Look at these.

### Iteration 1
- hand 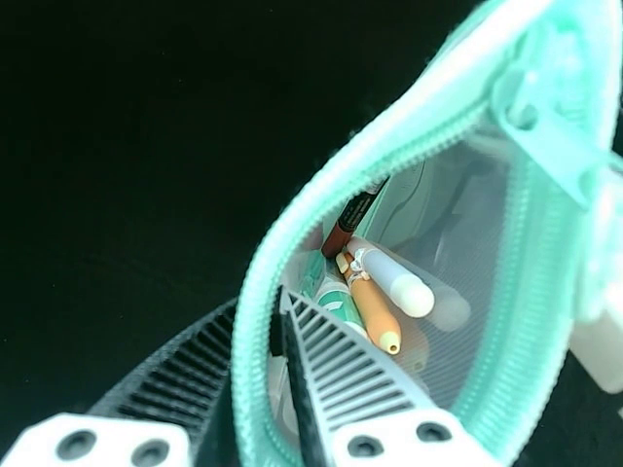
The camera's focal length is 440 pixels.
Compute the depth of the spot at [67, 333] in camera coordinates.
Approximately 22.6 centimetres.

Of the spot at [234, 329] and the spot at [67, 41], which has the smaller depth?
the spot at [234, 329]


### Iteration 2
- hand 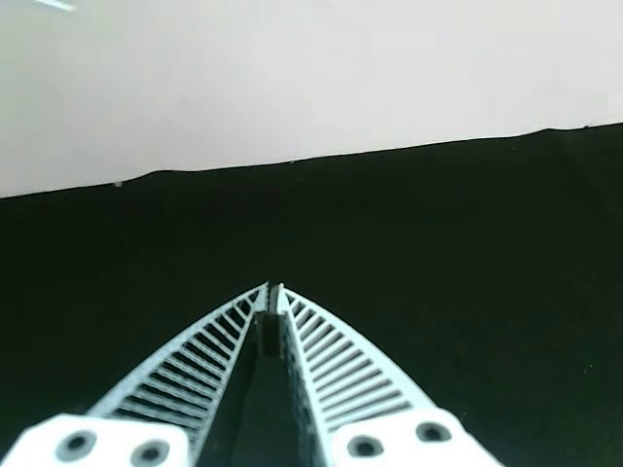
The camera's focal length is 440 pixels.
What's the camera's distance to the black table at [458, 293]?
Roughly 33.9 centimetres.

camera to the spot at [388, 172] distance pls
The depth is 42.1 centimetres.


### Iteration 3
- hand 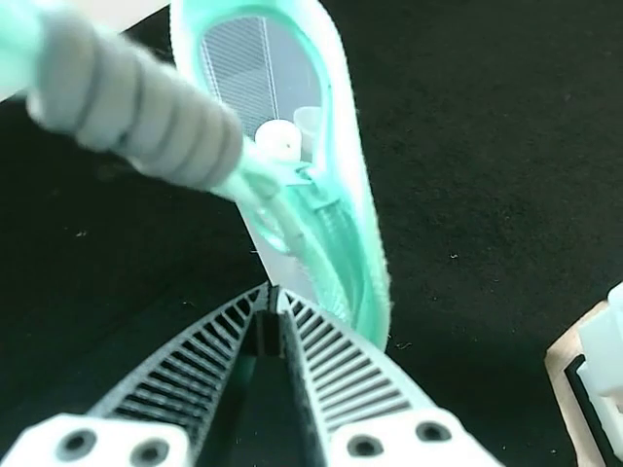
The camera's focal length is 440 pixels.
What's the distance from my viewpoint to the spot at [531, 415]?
It's roughly 26.8 centimetres from the lens.

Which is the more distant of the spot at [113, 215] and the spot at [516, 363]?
The spot at [113, 215].

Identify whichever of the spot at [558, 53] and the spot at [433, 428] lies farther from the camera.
The spot at [558, 53] is the more distant one.

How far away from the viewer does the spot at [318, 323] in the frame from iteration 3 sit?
Estimated at 11.7 centimetres.

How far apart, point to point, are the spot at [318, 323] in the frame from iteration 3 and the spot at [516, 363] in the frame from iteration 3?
roughly 21.7 centimetres

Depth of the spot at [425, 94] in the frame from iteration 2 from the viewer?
Depth: 43.7 centimetres.

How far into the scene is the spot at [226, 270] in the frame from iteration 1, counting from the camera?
Looks like 22.3 centimetres.

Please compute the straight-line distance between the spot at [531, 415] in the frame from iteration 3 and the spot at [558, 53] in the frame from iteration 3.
Somewhere around 29.5 centimetres.

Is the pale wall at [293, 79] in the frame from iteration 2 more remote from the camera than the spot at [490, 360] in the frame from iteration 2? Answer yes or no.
yes

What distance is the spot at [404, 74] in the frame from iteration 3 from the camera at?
It's about 37.4 centimetres away.

